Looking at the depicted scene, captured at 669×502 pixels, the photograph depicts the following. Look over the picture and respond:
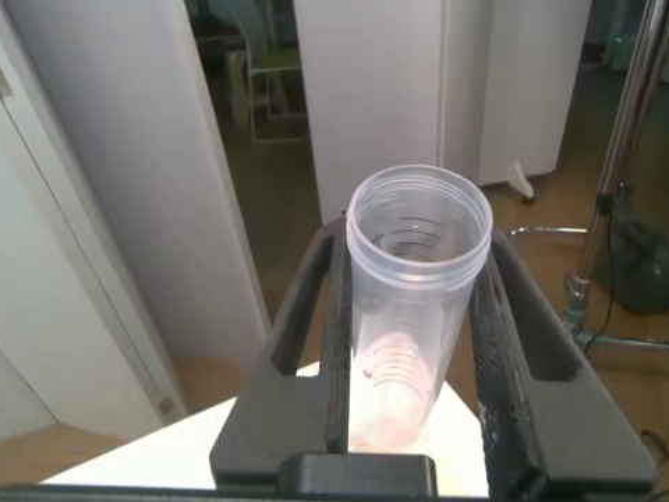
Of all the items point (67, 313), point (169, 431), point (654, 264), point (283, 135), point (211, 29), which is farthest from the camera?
point (211, 29)

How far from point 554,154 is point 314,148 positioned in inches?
43.74

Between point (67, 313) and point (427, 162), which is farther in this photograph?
point (427, 162)

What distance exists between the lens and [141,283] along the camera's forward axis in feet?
3.646

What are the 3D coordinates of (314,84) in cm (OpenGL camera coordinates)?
(-5.2, 44.9, -123.3)

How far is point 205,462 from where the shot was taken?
33.2 cm

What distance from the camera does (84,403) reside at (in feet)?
3.638

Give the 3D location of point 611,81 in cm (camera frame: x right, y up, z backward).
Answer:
(177.9, 109.0, -276.6)

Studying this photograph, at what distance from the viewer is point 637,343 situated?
106.2 centimetres

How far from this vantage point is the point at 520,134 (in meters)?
1.766

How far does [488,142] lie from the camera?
177.1 centimetres

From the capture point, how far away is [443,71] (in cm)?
123.5

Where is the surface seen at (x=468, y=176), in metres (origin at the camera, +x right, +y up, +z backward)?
(0.523, 0.288, -1.720)

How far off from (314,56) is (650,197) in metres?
1.493

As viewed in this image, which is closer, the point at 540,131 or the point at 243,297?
the point at 243,297

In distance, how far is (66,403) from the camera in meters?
1.144

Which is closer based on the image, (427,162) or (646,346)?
(646,346)

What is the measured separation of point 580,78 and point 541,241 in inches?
72.98

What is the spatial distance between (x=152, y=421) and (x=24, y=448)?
387 millimetres

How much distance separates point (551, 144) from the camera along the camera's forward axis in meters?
1.813

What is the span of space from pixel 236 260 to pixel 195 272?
107 mm

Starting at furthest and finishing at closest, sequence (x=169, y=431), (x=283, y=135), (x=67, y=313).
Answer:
(x=283, y=135) → (x=67, y=313) → (x=169, y=431)

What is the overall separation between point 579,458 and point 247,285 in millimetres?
1072
